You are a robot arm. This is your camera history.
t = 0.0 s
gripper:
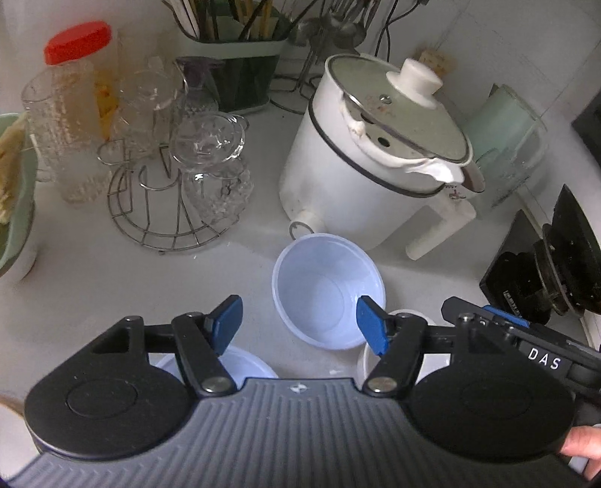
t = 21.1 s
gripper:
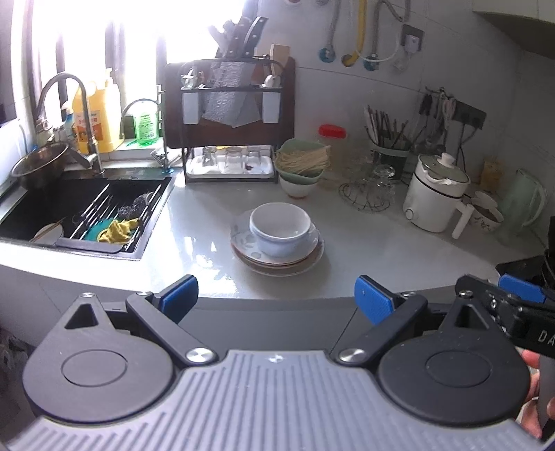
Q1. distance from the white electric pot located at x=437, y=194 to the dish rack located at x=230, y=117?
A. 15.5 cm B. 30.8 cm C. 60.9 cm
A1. C.

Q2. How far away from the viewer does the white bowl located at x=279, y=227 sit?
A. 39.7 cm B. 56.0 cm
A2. B.

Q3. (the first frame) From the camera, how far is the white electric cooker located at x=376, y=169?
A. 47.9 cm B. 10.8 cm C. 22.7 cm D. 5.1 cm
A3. C.

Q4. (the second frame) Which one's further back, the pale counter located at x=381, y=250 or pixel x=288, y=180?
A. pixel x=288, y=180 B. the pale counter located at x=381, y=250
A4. A.

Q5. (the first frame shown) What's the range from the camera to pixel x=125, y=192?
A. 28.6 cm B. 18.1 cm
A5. A.

